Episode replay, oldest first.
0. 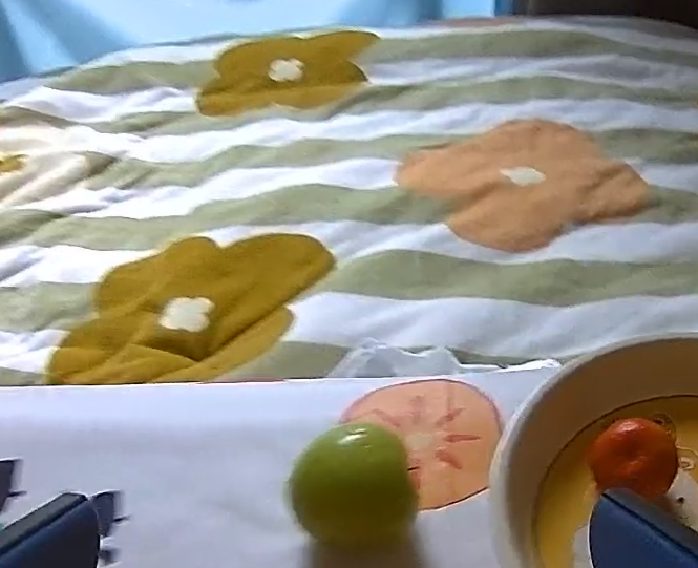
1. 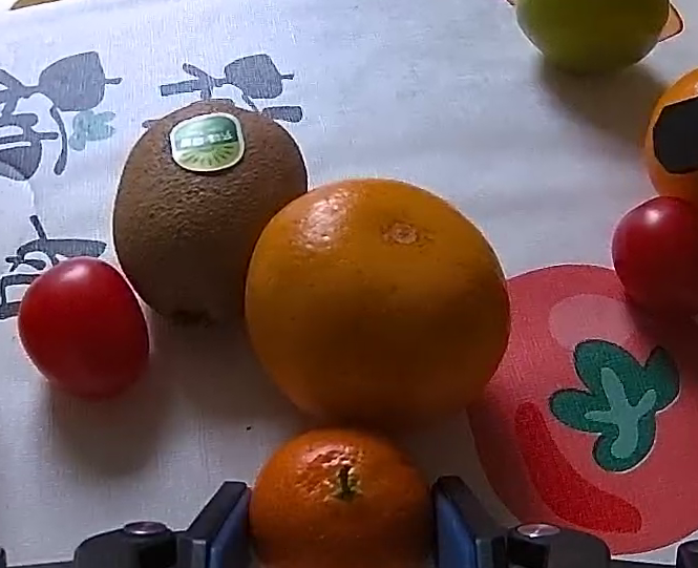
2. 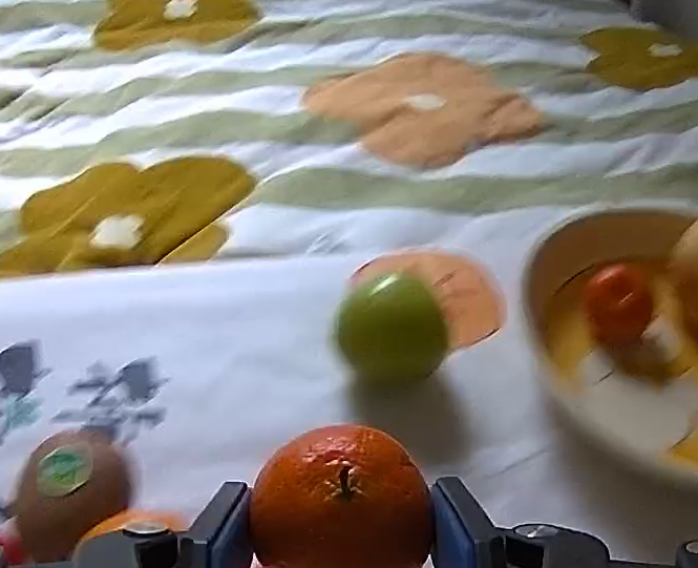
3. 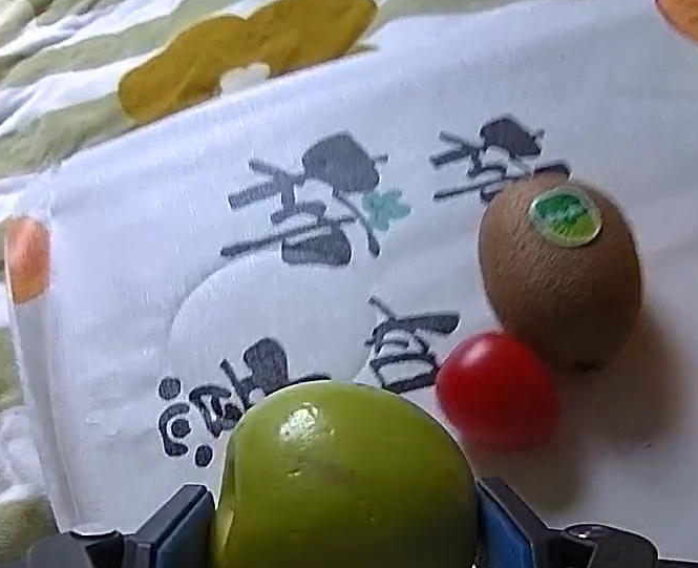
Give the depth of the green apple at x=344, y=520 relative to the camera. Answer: Roughly 121mm
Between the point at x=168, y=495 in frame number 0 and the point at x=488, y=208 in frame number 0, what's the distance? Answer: Roughly 576mm
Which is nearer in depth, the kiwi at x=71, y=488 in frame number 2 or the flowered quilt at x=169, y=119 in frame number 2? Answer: The kiwi
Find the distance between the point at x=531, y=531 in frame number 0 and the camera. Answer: Roughly 313mm
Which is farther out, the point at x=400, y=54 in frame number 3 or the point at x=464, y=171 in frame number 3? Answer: The point at x=400, y=54 in frame number 3
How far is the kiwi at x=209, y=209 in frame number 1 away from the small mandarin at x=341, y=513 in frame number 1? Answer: Roughly 83mm
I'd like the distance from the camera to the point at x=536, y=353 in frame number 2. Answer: Roughly 347mm
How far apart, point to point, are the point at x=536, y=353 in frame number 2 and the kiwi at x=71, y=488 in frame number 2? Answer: Roughly 208mm
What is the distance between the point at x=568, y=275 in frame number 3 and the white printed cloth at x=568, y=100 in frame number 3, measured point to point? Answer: Roughly 129mm
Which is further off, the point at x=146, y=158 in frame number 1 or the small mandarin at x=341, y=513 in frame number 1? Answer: The point at x=146, y=158 in frame number 1
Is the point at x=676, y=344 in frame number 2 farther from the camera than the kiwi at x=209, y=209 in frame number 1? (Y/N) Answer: Y
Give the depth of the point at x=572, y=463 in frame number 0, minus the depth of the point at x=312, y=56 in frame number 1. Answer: 61mm
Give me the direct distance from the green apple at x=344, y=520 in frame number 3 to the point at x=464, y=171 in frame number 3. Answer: Roughly 196mm
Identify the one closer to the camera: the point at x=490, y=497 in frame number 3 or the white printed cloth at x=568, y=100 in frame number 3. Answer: The point at x=490, y=497 in frame number 3
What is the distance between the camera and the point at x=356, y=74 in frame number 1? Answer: Roughly 275mm
